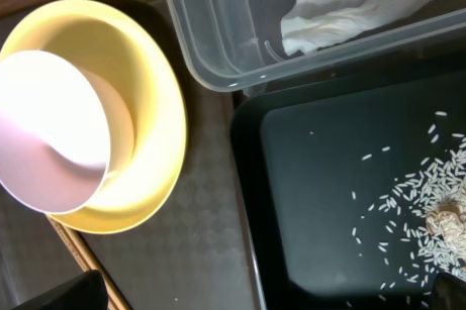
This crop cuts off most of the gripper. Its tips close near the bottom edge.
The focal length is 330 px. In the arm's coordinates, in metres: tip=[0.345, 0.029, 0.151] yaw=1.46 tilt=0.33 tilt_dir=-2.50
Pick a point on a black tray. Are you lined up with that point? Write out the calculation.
Black tray: pixel (305, 129)
Going straight down, the gripper lands at: (314, 188)
Error right in the picture ≈ -0.008 m
Error up in the picture ≈ 0.043 m
Picture right, in the arm's axes = (cos(yaw), sin(yaw)) = (cos(1.46), sin(1.46)) = (0.111, 0.994)
Picture up, in the arm's axes = (-sin(yaw), cos(yaw)) = (-0.994, 0.111)
Move = error right * picture right + error up * picture up = -0.008 * (0.111, 0.994) + 0.043 * (-0.994, 0.111) = (-0.044, -0.003) m
Goal = tip + move = (0.345, 0.029) + (-0.044, -0.003) = (0.301, 0.026) m
Distance to move = sqrt((-0.044)^2 + (-0.003)^2) = 0.044 m
Lined up (within 0.02 m)? 0.044 >= 0.02, so no
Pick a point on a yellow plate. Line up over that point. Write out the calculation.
Yellow plate: pixel (79, 29)
Going straight down, the gripper lands at: (314, 188)
Error right in the picture ≈ -0.191 m
Error up in the picture ≈ 0.122 m
Picture right, in the arm's axes = (cos(yaw), sin(yaw)) = (cos(1.46), sin(1.46)) = (0.111, 0.994)
Picture up, in the arm's axes = (-sin(yaw), cos(yaw)) = (-0.994, 0.111)
Move = error right * picture right + error up * picture up = -0.191 * (0.111, 0.994) + 0.122 * (-0.994, 0.111) = (-0.142, -0.176) m
Goal = tip + move = (0.345, 0.029) + (-0.142, -0.176) = (0.203, -0.147) m
Distance to move = sqrt((-0.142)^2 + (-0.176)^2) = 0.226 m
Lined up to begin with (within 0.02 m)? 0.226 >= 0.02, so no
